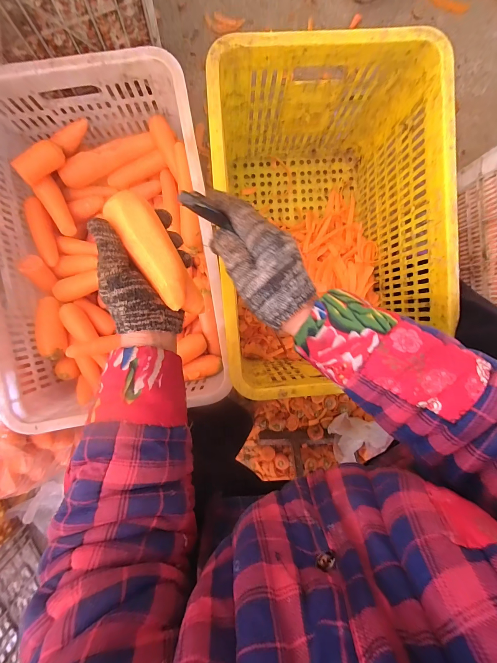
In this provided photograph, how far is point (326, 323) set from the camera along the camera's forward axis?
0.777 feet

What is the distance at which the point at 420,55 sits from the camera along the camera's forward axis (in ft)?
1.426

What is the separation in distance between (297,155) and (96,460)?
2.436 ft

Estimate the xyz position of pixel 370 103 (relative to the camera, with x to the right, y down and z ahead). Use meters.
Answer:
(0.231, -0.432, 0.533)

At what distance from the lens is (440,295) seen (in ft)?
1.475

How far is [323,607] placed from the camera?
0.508 ft

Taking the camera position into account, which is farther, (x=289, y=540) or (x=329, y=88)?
(x=329, y=88)

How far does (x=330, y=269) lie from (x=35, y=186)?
23.11 inches

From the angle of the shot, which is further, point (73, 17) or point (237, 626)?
point (73, 17)

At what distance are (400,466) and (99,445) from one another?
349mm

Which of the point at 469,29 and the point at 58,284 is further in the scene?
the point at 469,29

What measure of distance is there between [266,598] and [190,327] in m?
0.441

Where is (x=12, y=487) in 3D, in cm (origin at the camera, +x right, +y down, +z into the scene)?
(-41.0, 27.1, 48.9)

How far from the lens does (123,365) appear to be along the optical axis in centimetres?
25.8

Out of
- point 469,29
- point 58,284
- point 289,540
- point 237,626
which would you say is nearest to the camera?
point 237,626

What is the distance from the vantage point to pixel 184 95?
1.355 feet

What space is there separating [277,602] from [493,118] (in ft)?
3.478

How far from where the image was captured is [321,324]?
23.8 cm

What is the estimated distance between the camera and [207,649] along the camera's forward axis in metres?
0.144

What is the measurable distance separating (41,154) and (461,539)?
27.90 inches

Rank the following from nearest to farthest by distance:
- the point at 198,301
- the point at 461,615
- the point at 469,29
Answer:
1. the point at 461,615
2. the point at 198,301
3. the point at 469,29

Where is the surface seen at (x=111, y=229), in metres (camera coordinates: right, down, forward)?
(-0.120, -0.089, 0.245)

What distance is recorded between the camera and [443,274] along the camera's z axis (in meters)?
0.440
